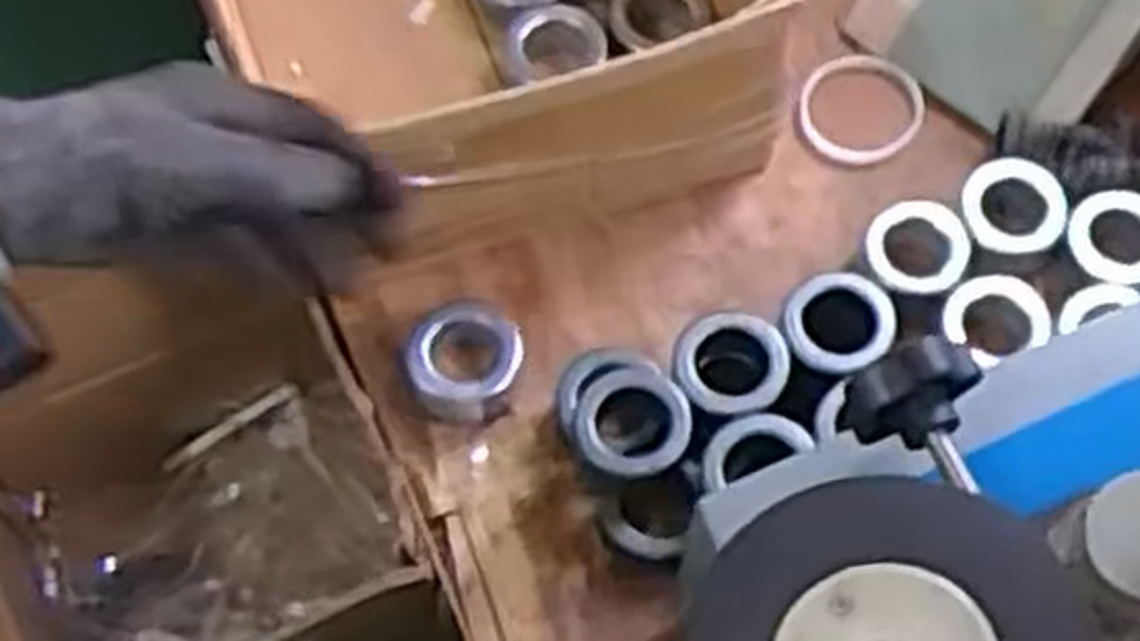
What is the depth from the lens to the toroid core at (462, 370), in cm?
93.4
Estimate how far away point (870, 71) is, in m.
1.04
